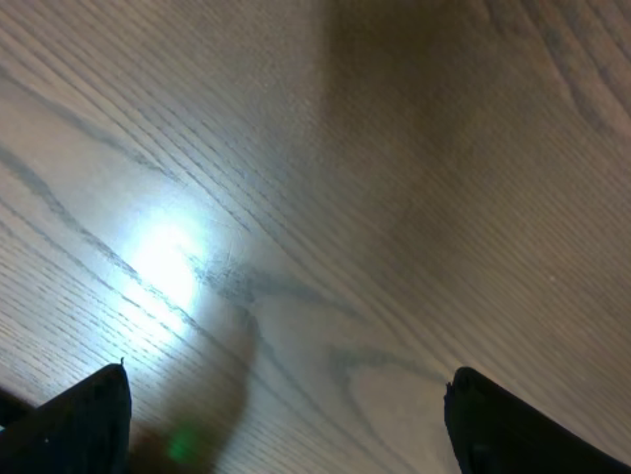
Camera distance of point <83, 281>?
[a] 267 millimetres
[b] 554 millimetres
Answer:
[a]
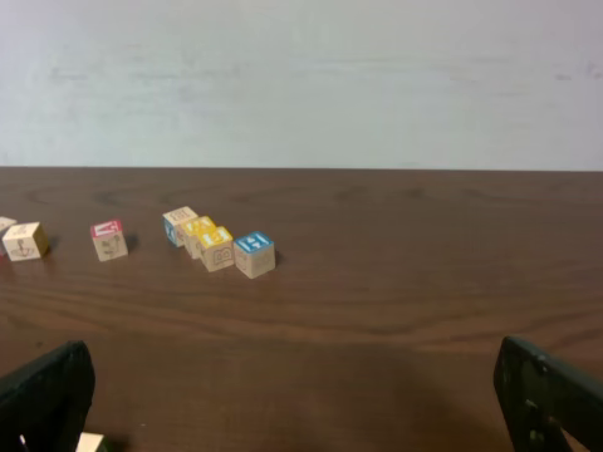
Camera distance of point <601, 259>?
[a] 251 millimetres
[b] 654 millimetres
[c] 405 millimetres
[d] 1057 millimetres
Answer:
[c]
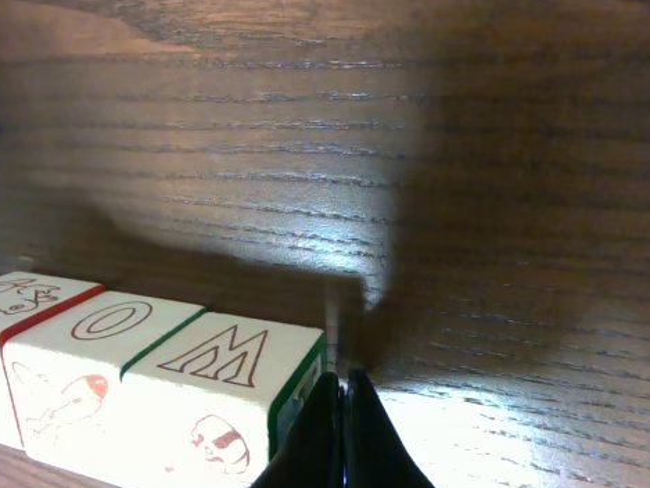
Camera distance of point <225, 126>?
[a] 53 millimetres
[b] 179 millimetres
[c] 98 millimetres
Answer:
[c]
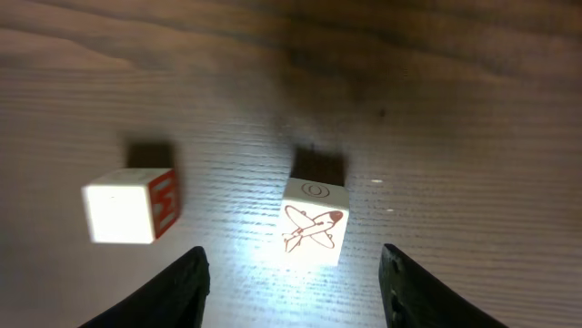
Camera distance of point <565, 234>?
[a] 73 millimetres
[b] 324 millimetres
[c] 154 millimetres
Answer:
[c]
